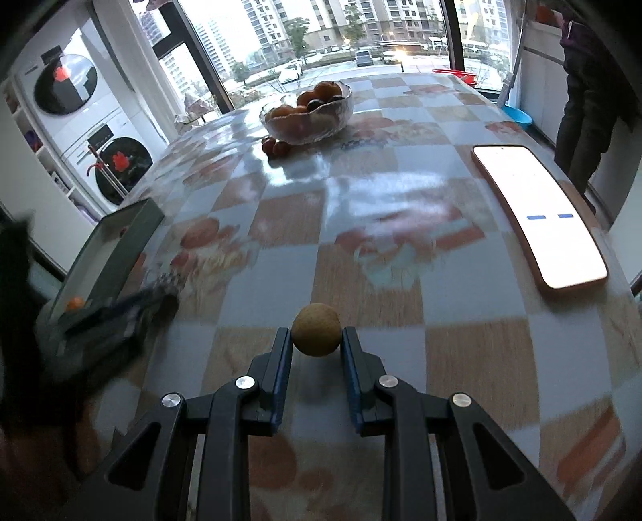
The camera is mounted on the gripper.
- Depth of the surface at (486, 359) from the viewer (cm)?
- approx. 9.8 cm
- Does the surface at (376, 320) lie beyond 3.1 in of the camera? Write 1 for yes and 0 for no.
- 1
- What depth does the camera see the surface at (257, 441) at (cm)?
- approx. 10.8 cm
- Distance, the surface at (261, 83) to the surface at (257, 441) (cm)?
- approx. 387.2 cm
